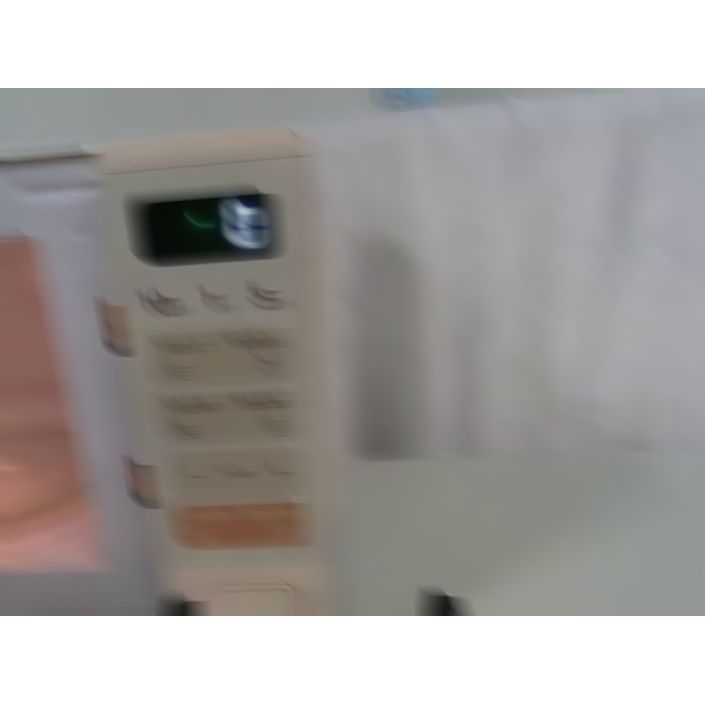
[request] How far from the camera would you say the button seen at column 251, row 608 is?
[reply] 285 millimeters.
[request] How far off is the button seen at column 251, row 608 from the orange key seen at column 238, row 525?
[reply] 47 millimeters.
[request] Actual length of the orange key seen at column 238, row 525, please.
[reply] 59 millimeters.
